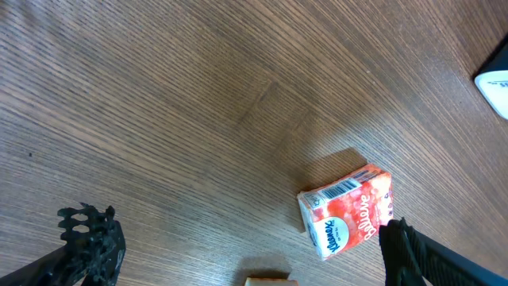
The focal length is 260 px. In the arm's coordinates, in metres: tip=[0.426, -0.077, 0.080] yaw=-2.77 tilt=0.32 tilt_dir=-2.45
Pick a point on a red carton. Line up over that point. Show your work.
Red carton: at (346, 207)
Where the gripper would land: (213, 147)
Gap right in the picture ≈ 0.094 m
Gap up in the picture ≈ -0.048 m
Picture right, in the arm's axes = (cos(yaw), sin(yaw)) = (cos(-2.77), sin(-2.77)) = (-0.932, -0.363)
Picture up, in the arm's axes = (-sin(yaw), cos(yaw)) = (0.363, -0.932)
Move = gap right · picture right + gap up · picture up = 0.094 · (-0.932, -0.363) + (-0.048) · (0.363, -0.932) = (-0.105, 0.011) m
Target = tip + move = (0.426, -0.077) + (-0.105, 0.011) = (0.321, -0.066) m
Distance to move = √((-0.105)² + 0.011²) = 0.106 m
Lined up before the move (within 0.02 m)? 0.106 ≥ 0.02, so no
